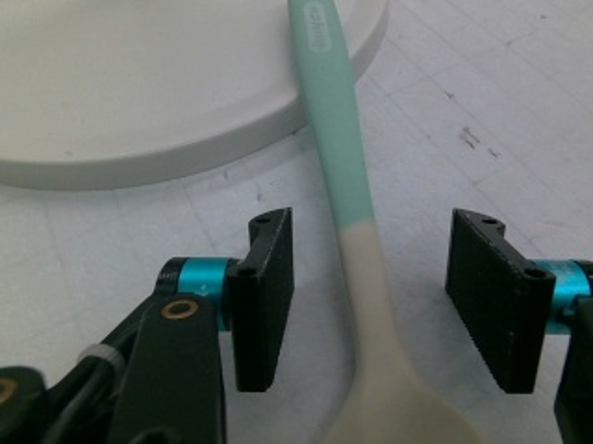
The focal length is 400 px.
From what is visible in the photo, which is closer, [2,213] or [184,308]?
[184,308]

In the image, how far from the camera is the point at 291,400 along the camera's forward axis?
0.096 meters

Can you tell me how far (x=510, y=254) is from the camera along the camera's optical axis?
0.231 ft

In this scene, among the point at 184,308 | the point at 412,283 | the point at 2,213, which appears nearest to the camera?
the point at 184,308

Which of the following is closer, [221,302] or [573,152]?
[221,302]

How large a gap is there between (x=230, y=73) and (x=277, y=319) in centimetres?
9.4

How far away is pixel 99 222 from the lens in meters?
0.125

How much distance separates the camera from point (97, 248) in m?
0.121

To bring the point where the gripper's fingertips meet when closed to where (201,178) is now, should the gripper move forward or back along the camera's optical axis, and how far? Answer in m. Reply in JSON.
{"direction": "forward", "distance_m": 0.020}

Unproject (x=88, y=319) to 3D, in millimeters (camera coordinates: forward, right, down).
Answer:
(110, -54, 25)

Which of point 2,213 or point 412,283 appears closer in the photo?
point 412,283

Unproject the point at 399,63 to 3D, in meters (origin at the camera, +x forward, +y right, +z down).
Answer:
(0.154, 0.041, -0.062)

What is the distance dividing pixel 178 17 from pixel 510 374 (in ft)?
0.525

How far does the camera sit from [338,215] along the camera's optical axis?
11.3 cm

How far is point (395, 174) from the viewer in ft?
0.419

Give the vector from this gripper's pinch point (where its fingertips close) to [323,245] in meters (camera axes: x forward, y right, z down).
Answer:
(0.005, -0.013, 0.000)

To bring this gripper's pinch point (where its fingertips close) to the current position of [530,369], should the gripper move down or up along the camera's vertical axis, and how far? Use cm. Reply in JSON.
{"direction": "down", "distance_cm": 2.0}

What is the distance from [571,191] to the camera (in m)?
0.121

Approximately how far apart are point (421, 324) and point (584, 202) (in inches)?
2.69

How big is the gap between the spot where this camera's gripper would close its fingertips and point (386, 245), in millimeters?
7

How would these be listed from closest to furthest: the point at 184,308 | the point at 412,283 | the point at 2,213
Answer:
1. the point at 184,308
2. the point at 412,283
3. the point at 2,213

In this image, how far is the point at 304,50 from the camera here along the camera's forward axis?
13.0 cm

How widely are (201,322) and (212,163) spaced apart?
0.249 ft

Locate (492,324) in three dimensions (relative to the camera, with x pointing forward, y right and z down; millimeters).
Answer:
(73, 37, 20)

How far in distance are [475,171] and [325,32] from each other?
0.221 feet

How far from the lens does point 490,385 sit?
9.4 cm

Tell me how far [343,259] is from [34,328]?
0.082m
